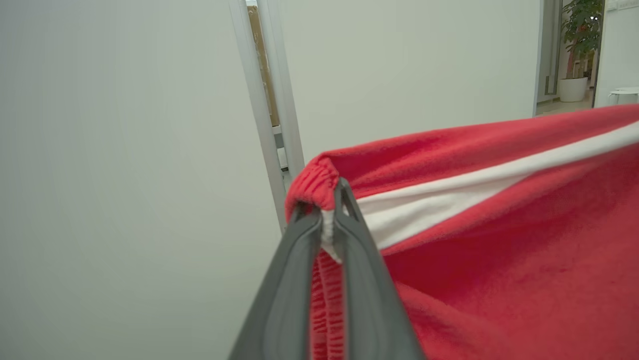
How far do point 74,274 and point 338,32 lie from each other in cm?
72.5

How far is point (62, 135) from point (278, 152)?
1.244 ft

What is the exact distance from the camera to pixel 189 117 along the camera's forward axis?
0.46m

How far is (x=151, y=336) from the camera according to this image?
0.52 m

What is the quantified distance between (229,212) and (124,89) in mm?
299

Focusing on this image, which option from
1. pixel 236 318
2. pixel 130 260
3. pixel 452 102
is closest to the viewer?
pixel 130 260

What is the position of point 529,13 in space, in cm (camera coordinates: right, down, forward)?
(59.9, -44.9, 65.6)

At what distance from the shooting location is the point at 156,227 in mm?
482

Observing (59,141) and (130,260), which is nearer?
(59,141)

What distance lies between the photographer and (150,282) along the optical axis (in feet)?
1.64

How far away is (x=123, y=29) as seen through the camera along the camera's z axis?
0.40m

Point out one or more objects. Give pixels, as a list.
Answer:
- garment (499,259)

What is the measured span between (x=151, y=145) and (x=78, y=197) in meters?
0.15

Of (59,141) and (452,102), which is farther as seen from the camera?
(452,102)

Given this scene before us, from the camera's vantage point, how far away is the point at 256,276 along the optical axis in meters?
0.59

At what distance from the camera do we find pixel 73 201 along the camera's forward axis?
1.377 ft

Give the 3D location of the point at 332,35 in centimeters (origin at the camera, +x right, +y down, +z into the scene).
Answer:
(3.1, -29.8, 52.9)

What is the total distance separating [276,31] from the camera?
1.600 feet
